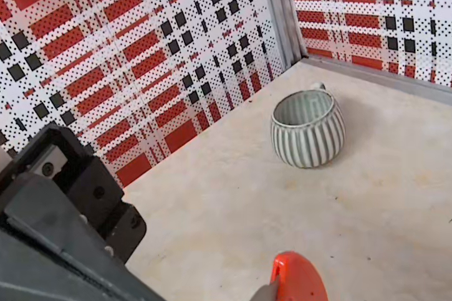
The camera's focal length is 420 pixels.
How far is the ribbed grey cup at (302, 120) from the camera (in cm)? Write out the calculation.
True size ≈ 10.9 cm
Edge pixels: (292, 94), (321, 165)
Size in pixels = √((321 - 292)² + (165 - 94)²) = 77 px
Distance from the camera = focal length × true size / size in pixels = 420 × 10.9 / 77 = 59.5 cm
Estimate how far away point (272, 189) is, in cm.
60.5
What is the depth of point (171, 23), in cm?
75.3
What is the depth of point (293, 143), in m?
0.570
